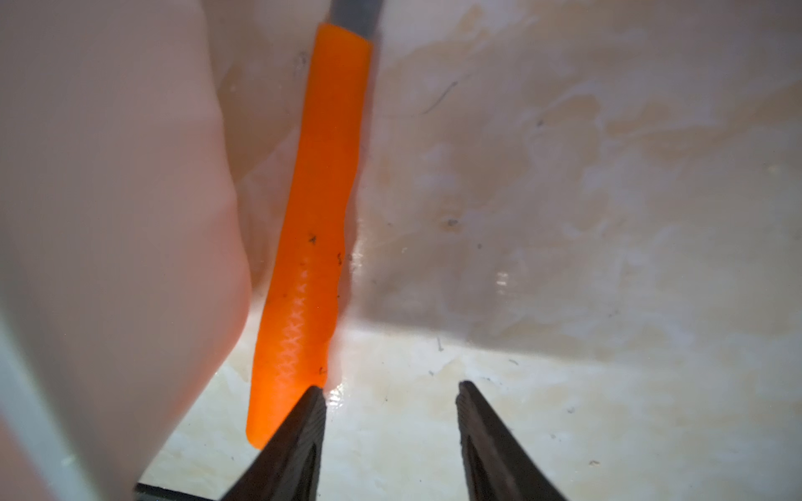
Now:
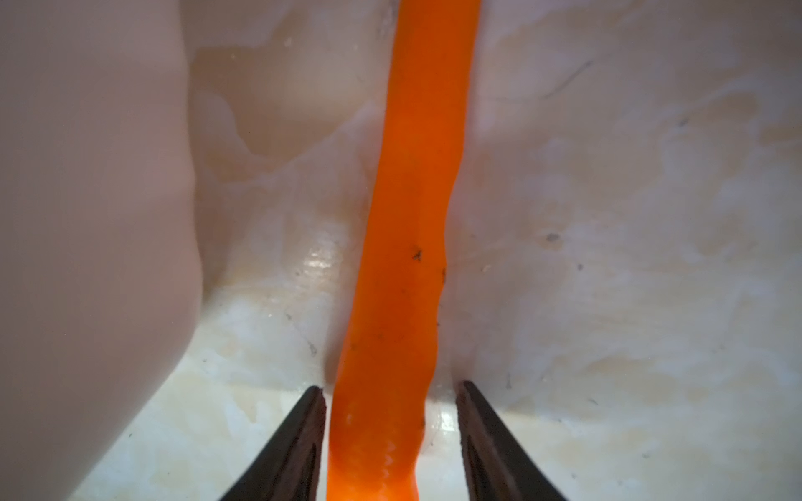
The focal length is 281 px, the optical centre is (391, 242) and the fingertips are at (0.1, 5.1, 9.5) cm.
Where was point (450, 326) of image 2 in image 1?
[382, 299]
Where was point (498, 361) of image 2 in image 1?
[428, 327]
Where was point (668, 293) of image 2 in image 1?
[557, 265]
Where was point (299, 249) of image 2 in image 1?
[258, 243]
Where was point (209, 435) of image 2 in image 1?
[216, 394]
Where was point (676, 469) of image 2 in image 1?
[600, 423]
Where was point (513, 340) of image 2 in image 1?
[437, 310]
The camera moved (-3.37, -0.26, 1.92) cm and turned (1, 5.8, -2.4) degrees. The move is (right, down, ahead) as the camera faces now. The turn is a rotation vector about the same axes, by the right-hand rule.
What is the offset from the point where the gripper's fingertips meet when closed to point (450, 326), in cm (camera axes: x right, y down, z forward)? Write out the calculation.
Match in image 1: (382, 299)
Lens distortion: small
Corrected for the turn = (382, 299) rotated by (-1, -5.8, 2.4) degrees = (351, 304)
Disparity in x = 351 - 450 = -99 px
Pixels from centre = 351 - 391 = -40 px
Depth = (focal length × move right - pixels from centre × move ahead) / disparity = (281 × (-3.37) - (-40) × 1.92) / (-99) = (-946.97 - (-76.8)) / (-99) = -870.17 / (-99) = 8.8 cm
Right of the camera = (x - centre x) × depth / focal length = (450 - 391) × 8.8 / 281 = 1.8 cm
Down from the camera = (y - centre y) × depth / focal length = (326 - 242) × 8.8 / 281 = 2.6 cm
From the fingertips = (right, down, depth) - fingertips = (1.8, 2.6, 8.8) - (0.1, 5.1, 9.5) = (1.7, -2.5, -0.7) cm
Between the fingers? no
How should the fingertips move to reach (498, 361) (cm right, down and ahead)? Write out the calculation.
Match in image 1: (428, 327)
Lens distortion: small
Corrected for the turn = (428, 327) rotated by (-1, -5.8, 2.4) degrees = (396, 333)
Disparity in x = 396 - 498 = -102 px
Pixels from centre = 396 - 391 = 5 px
Depth = (focal length × move right - pixels from centre × move ahead) / disparity = (281 × (-3.37) - 5 × 1.92) / (-102) = (-946.97 - 9.6) / (-102) = -956.57 / (-102) = 9.4 cm
Right of the camera ≈ 3.6 cm
Down from the camera ≈ 3.7 cm
From the fingertips = (right, down, depth) - fingertips = (3.6, 3.7, 9.4) - (0.1, 5.1, 9.5) = (3.5, -1.4, -0.1) cm
Between the fingers? maybe
